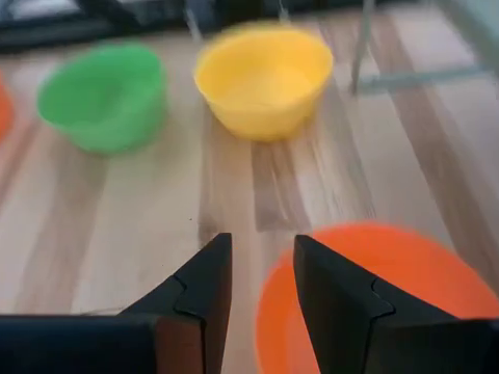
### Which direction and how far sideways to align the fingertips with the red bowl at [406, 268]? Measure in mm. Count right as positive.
91

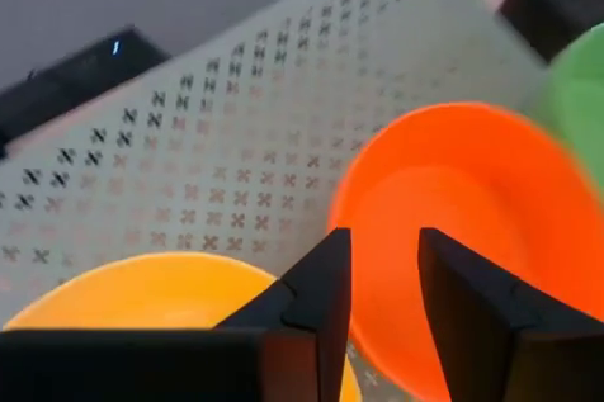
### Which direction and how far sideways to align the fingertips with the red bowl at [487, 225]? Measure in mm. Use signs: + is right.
55

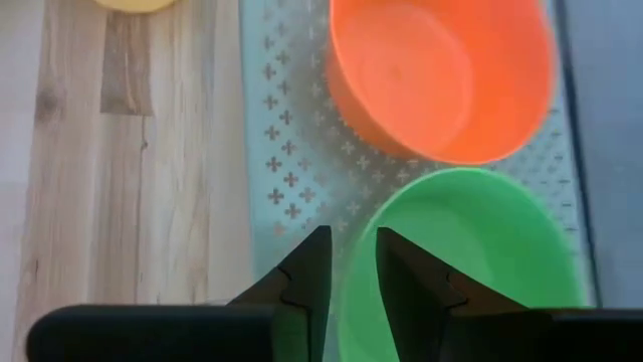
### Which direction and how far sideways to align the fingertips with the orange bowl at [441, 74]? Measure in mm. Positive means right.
58

